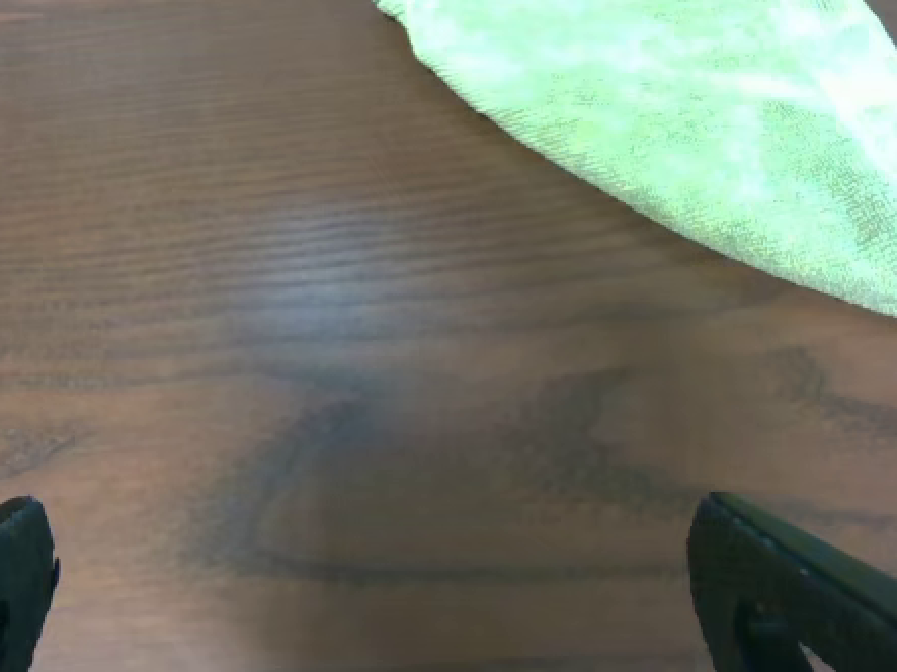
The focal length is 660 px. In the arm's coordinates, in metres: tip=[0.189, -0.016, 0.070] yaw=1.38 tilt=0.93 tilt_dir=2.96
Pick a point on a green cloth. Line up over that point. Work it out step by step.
Green cloth: pixel (711, 84)
Where the gripper would land: (366, 598)
Offset right in the picture ≈ 0.117 m
Offset up in the picture ≈ 0.156 m
Picture right, in the arm's axes = (cos(yaw), sin(yaw)) = (cos(1.38), sin(1.38)) = (0.190, 0.982)
Picture up, in the arm's axes = (-sin(yaw), cos(yaw)) = (-0.982, 0.190)
Move = offset right * picture right + offset up * picture up = 0.117 * (0.190, 0.982) + 0.156 * (-0.982, 0.190) = (-0.131, 0.145) m
Target = tip + move = (0.189, -0.016) + (-0.131, 0.145) = (0.058, 0.129) m
Length of the move = sqrt((-0.131)^2 + 0.145^2) = 0.195 m
Lined up already (within 0.02 m)? 0.195 >= 0.02, so no
